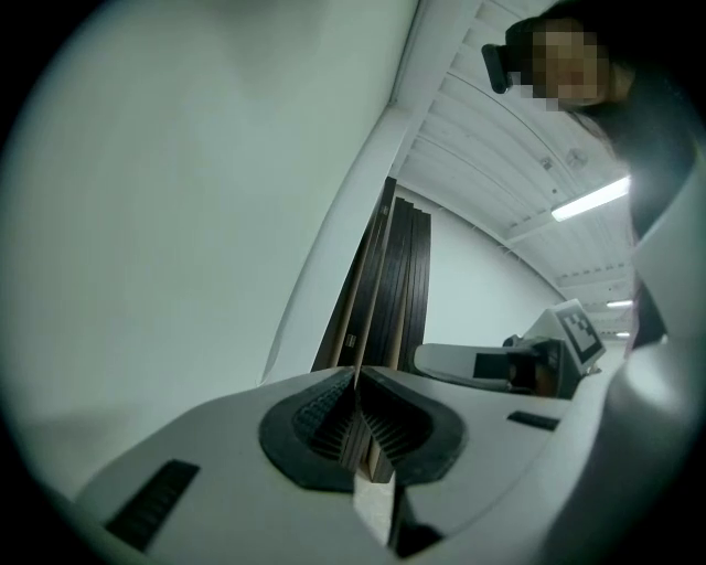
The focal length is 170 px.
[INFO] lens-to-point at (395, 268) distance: 0.94 m
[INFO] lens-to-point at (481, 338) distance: 1.96 m
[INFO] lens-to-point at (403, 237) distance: 0.99 m
